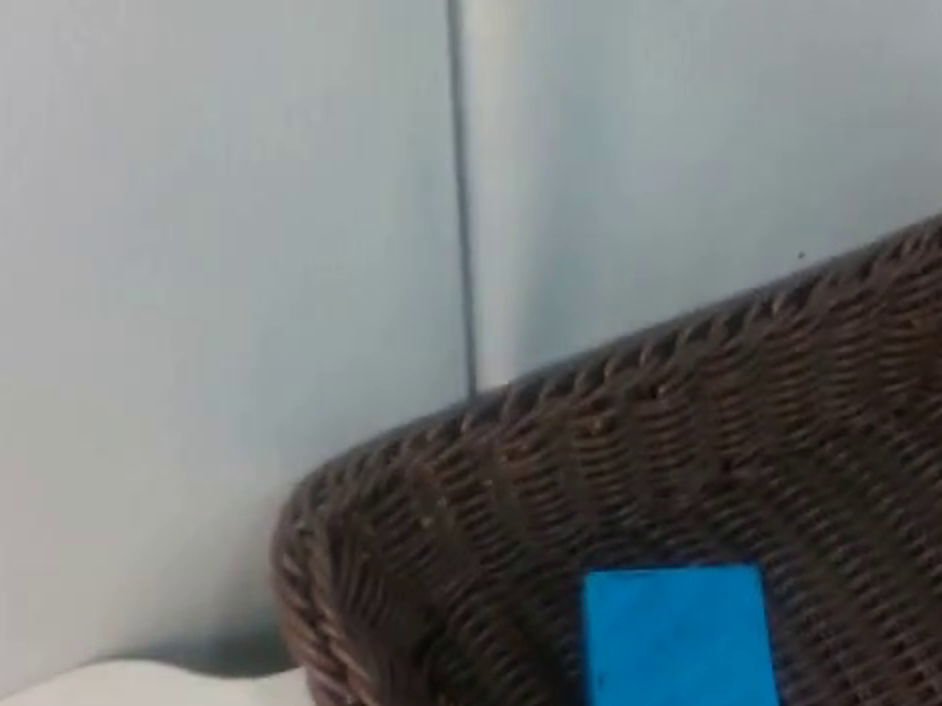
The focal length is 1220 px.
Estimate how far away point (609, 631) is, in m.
0.328
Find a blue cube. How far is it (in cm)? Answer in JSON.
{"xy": [681, 681], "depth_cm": 32.4}
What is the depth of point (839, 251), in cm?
39.0
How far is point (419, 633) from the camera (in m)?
0.378
